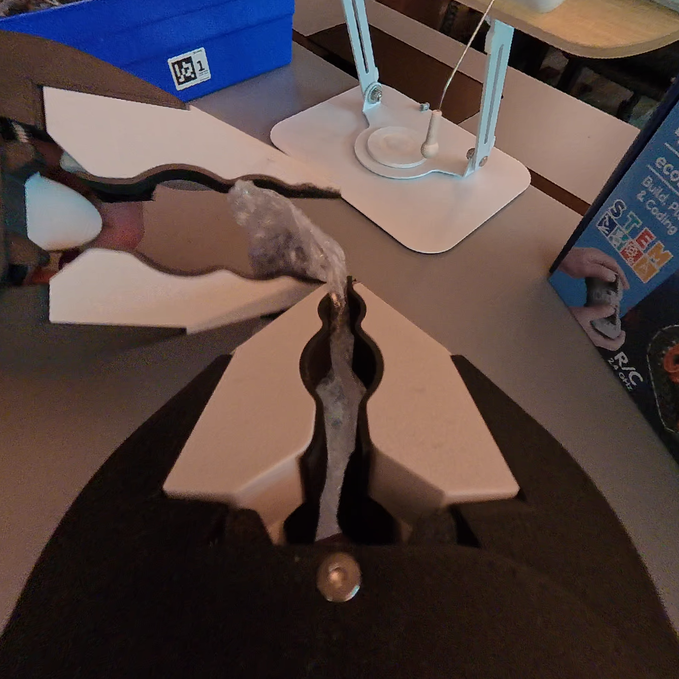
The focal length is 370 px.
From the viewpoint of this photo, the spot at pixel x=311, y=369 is 98 millimetres away.
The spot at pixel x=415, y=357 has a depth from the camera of 94 millimetres.
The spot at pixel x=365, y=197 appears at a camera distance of 326 millimetres.
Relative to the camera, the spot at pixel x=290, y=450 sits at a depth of 72 millimetres.
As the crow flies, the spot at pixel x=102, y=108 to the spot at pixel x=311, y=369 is 105 millimetres.
